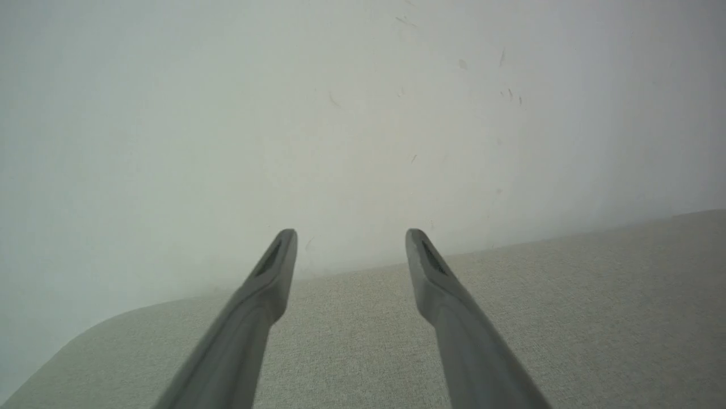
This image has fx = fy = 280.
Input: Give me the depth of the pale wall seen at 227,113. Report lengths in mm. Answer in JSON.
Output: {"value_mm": 413}
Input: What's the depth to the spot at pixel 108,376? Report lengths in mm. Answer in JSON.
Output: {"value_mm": 267}
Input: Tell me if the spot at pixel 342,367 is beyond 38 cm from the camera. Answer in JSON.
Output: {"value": false}
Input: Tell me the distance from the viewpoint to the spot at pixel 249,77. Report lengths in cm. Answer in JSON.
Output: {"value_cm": 40.2}
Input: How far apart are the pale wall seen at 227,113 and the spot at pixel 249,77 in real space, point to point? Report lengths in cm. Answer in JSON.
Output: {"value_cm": 6.3}
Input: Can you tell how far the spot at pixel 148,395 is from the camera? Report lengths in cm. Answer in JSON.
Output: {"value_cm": 23.6}
